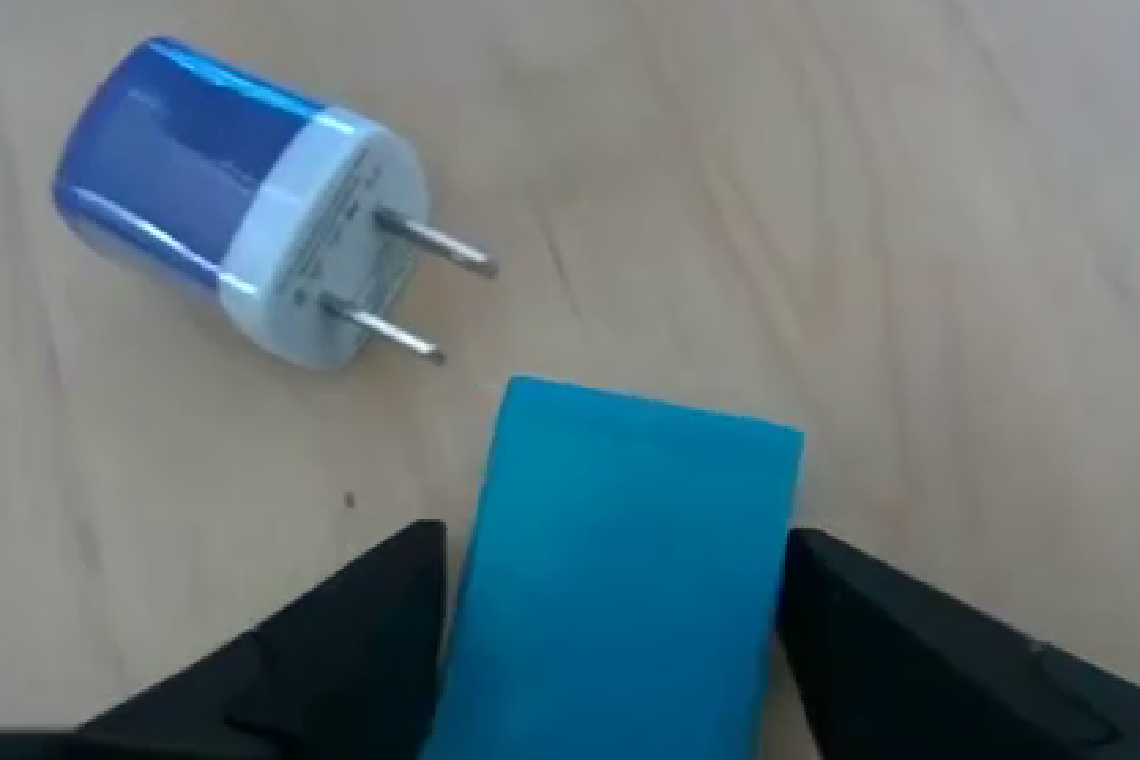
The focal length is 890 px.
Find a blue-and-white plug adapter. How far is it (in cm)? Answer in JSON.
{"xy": [244, 195], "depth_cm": 9.6}
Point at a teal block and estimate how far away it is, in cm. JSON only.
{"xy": [605, 632], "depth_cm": 9.4}
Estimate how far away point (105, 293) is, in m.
0.129
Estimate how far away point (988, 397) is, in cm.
11.1
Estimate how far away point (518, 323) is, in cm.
12.1
